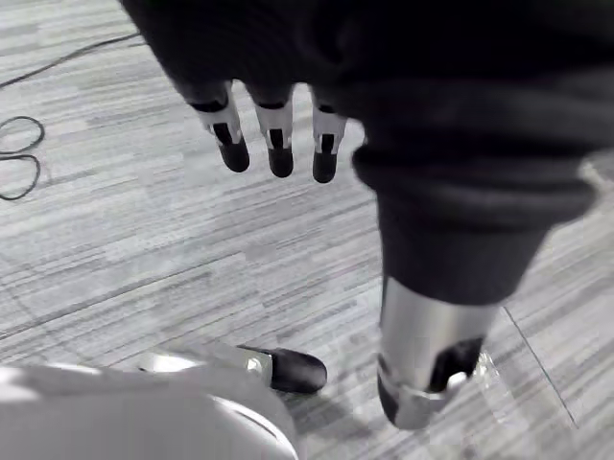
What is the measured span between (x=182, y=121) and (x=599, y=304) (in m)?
1.03

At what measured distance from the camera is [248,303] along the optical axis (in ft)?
1.78

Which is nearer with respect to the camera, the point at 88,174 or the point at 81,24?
the point at 88,174

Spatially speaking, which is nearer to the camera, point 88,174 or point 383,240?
point 383,240

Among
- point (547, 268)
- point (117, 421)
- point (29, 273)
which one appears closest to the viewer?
point (117, 421)

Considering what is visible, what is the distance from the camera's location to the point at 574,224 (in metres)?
0.71

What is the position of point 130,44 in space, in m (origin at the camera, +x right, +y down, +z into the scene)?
(-0.475, -0.508, 0.751)

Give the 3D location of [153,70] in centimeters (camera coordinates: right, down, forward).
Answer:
(-40.3, -42.5, 72.6)

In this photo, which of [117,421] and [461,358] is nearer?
[461,358]

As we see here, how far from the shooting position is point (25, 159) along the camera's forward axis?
0.59 metres

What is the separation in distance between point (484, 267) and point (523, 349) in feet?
2.25

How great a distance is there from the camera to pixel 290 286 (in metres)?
0.56

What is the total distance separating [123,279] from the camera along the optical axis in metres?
0.53

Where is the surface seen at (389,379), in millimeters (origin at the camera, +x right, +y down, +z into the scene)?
(27, 50, 104)

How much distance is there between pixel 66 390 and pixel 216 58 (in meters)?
0.16

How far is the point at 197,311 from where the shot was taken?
0.53 m

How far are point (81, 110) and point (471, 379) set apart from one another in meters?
1.00

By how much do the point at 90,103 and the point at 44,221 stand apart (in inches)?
11.85

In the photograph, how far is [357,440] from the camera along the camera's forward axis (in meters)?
0.48

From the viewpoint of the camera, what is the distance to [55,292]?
508mm

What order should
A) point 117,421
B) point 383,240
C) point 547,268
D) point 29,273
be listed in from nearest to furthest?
point 383,240 < point 117,421 < point 29,273 < point 547,268

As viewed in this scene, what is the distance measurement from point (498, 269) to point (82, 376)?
0.633ft

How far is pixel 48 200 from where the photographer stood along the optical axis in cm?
56.5
